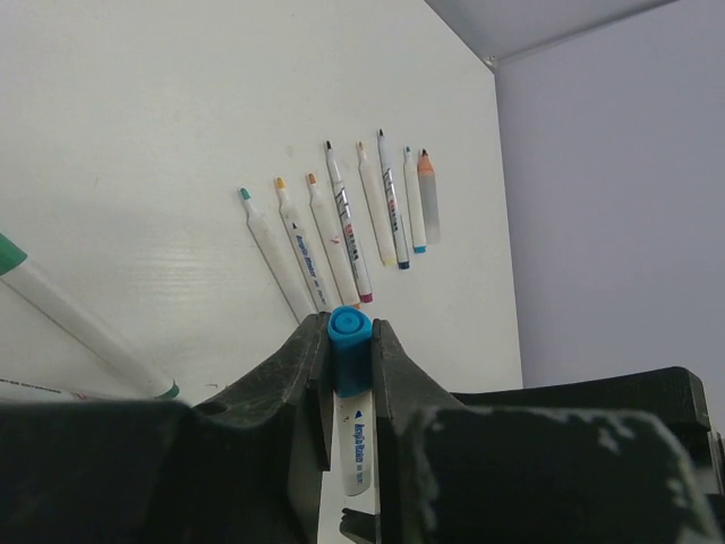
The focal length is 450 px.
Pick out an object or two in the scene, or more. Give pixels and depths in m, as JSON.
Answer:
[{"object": "matte white worktop", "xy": [136, 113], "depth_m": 0.227}, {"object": "blue cap", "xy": [348, 329], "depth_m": 0.132}]

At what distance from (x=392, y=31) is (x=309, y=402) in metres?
0.475

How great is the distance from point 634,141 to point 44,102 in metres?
0.743

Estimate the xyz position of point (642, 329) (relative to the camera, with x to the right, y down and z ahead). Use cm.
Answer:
(42.2, 8.1, 67.2)

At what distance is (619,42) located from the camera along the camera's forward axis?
683 mm

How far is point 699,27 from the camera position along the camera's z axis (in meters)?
0.622

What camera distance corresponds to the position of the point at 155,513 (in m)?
0.034

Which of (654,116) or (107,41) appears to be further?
(654,116)

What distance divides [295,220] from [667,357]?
24.67 inches

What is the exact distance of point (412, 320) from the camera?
1.471 ft

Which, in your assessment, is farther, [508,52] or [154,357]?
[508,52]

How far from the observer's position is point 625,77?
67.8cm

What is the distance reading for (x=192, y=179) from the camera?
251 mm

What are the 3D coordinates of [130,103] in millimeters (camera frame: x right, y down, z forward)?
(-121, -88, 225)

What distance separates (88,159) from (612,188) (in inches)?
28.14

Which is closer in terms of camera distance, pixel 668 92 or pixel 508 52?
pixel 668 92

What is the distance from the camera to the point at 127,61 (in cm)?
22.5

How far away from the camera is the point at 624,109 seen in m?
0.680
